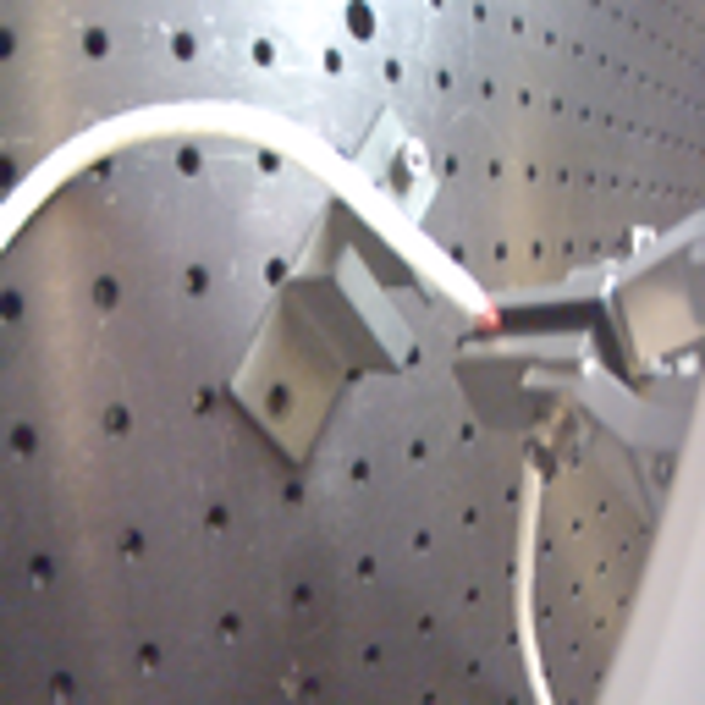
**depth of the slanted fixture at [327, 327]
Use centimetres. A rough figure will do. Use a full sentence.**
From the viewpoint of this photo, the slanted fixture at [327, 327] is 16 cm away.

**depth of the surface at [470, 570]
Use centimetres. A rough figure will do. Use a full sentence.**
From the viewpoint of this photo, the surface at [470, 570] is 22 cm away.

**depth of the surface at [228, 46]
Use centimetres. A rough figure will do. Use a full sentence.**
From the viewpoint of this photo, the surface at [228, 46] is 15 cm away.

**depth of the surface at [404, 586]
Use centimetres. A rough figure will do. Use a full sentence.**
From the viewpoint of this photo, the surface at [404, 586] is 20 cm away.

**depth of the surface at [134, 327]
Use centimetres. A rough figure will do. Use a full sentence.**
From the viewpoint of this photo, the surface at [134, 327] is 14 cm away.

**depth of the surface at [548, 608]
Use centimetres. A rough figure will do. Use a full sentence.**
From the viewpoint of this photo, the surface at [548, 608] is 25 cm away.

**How much is the distance from the slanted fixture at [327, 327] to the surface at [597, 228]? Use centimetres. A rough figure will do. Use a full sentence.**
The real-world distance between the slanted fixture at [327, 327] and the surface at [597, 228] is approximately 17 cm.

**70 cm: is the surface at [597, 228] farther than that from the camera?**
no

